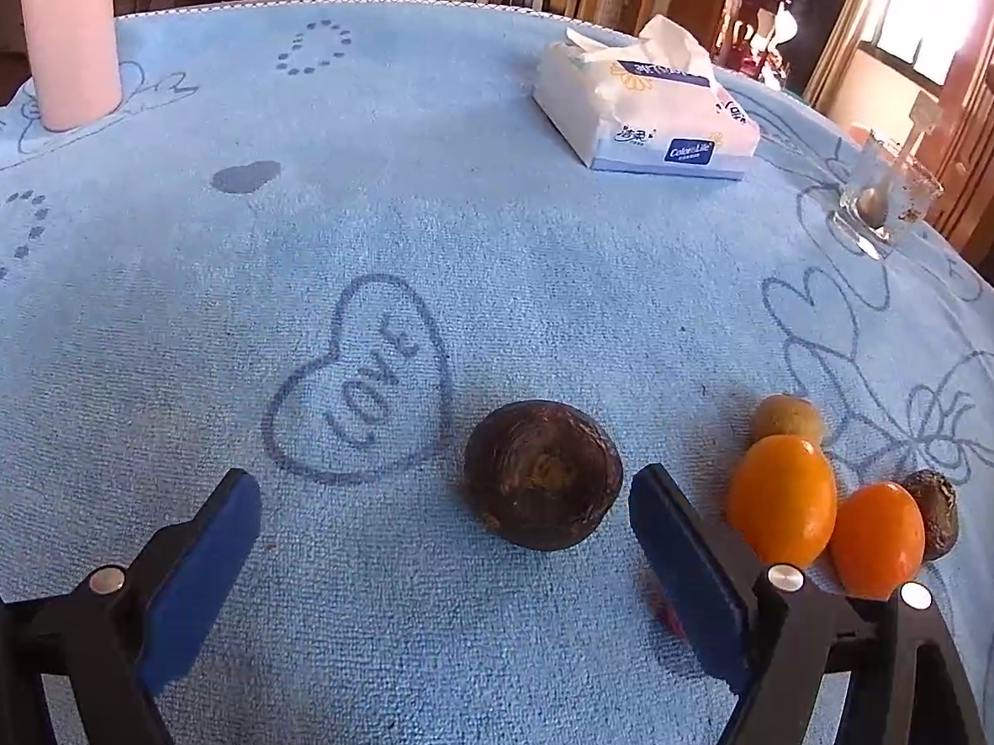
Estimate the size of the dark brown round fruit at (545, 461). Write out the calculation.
Physical span ≈ 3.7 cm
Edge pixels: (507, 539), (572, 408)
Span in pixels = sqrt((572 - 507)^2 + (539 - 408)^2) = 146 px
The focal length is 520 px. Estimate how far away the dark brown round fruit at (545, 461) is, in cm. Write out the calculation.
Depth = focal length * physical span / span in pixels = 520 * 3.7 / 146 = 13.2 cm
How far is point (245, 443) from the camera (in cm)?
14.1
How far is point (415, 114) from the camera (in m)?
0.277
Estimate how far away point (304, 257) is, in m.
0.191
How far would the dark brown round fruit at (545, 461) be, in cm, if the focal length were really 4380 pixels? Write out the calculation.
Depth = focal length * physical span / span in pixels = 4380 * 3.7 / 146 = 111.0 cm
